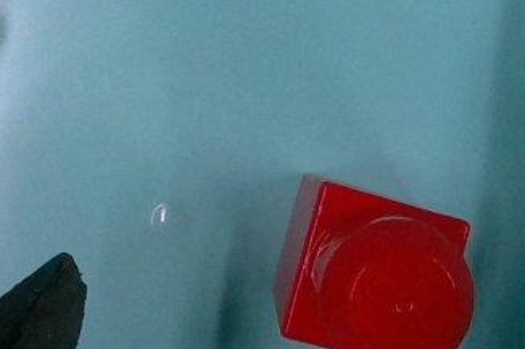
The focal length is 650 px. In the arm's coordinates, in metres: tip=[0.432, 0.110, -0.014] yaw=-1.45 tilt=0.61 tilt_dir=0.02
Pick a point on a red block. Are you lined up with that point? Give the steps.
Red block: pixel (374, 282)
Spot straight below the gripper: (344, 253)
Offset right in the image ~ 0.006 m
Offset up in the image ~ -0.004 m
Image right, in the arm's axes = (cos(yaw), sin(yaw)) = (cos(-1.45), sin(-1.45)) = (0.121, -0.993)
Image up, in the arm's axes = (-sin(yaw), cos(yaw)) = (0.993, 0.121)
Move = offset right * image right + offset up * image up = 0.006 * (0.121, -0.993) + (-0.004) * (0.993, 0.121) = (-0.003, -0.006) m
Target = tip + move = (0.432, 0.110) + (-0.003, -0.006) = (0.429, 0.104) m
Length of the move = sqrt((-0.003)**2 + (-0.006)**2) = 0.007 m
Lined up (within 0.02 m)? 0.007 < 0.02, so yes
